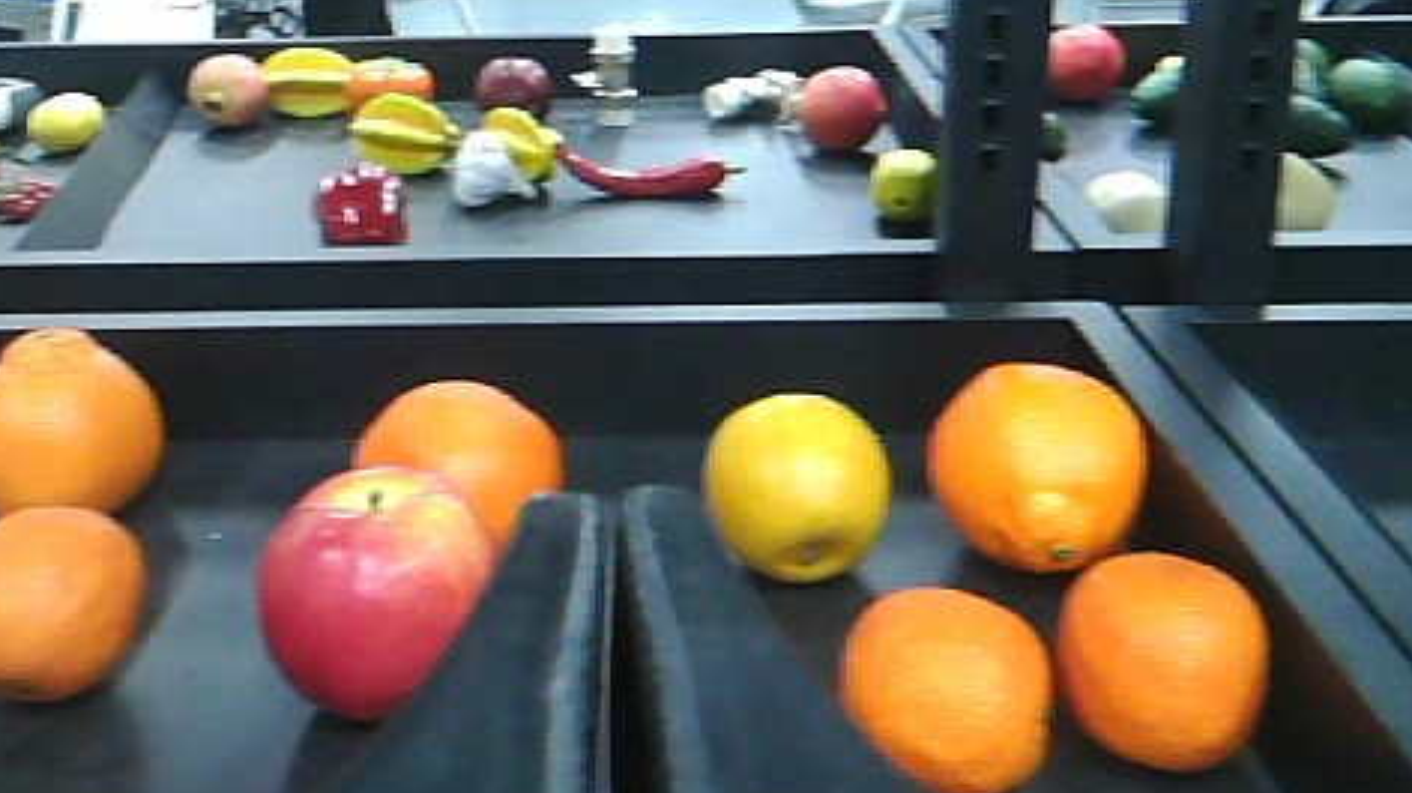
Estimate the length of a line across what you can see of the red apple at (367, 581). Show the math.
Physical size ≈ 9.1 cm
Endpoints: (294, 684), (440, 480)
Size in the image = √((440 − 294)² + (684 − 480)²) = 251 px
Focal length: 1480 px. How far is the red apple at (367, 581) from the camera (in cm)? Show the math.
Depth = focal length × physical size ÷ size in the image = 1480 × 9.1 ÷ 251 = 53.7 cm
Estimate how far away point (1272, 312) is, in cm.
80.0
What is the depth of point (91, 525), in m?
0.625
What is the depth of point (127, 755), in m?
0.574
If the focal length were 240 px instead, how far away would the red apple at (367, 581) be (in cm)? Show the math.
Depth = focal length × physical size ÷ size in the image = 240 × 9.1 ÷ 251 = 8.7 cm
